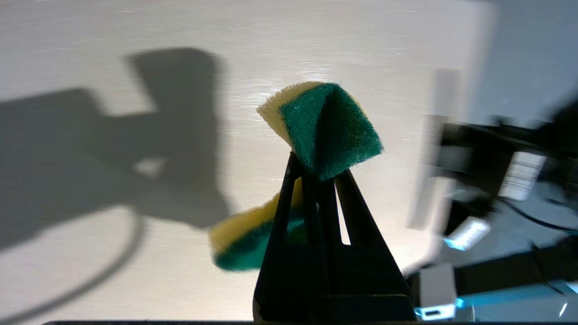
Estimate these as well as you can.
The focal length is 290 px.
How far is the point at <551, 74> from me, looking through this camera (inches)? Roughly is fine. 18 inches
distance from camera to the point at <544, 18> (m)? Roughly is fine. 0.43 meters
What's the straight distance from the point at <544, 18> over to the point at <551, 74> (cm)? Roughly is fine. 9 centimeters
